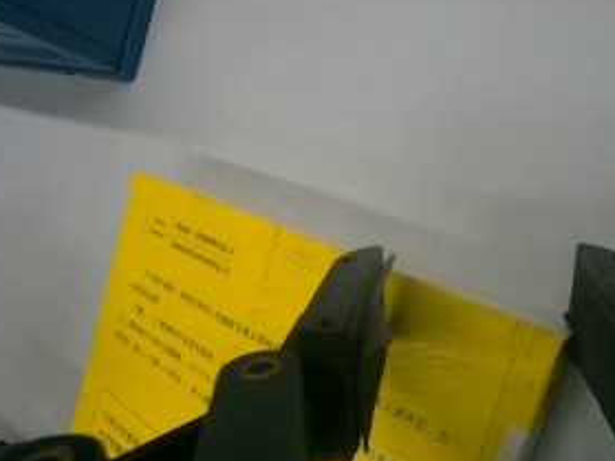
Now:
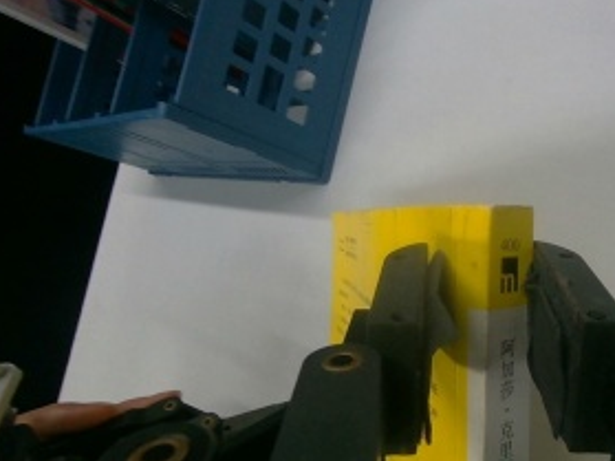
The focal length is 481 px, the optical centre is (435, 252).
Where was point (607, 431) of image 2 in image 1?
on the gripper
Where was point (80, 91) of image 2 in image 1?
out of view
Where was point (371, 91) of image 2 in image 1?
out of view
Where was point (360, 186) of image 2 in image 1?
[173, 88]
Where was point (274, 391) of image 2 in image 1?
[55, 365]
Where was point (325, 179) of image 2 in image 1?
[128, 74]
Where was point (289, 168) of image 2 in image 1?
[61, 50]
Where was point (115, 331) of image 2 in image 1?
out of view
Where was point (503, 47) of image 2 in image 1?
out of view
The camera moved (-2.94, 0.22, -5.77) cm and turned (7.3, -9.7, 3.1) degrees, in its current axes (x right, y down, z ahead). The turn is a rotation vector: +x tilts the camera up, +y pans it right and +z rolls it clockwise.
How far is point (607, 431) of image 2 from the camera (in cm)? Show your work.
Match in image 1: it moves with the camera, so can't triangulate
Depth by eye ≈ 7.6 cm
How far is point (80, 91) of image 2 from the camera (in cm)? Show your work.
Match in image 1: out of view, so can't triangulate
Depth by eye ≈ 31.3 cm
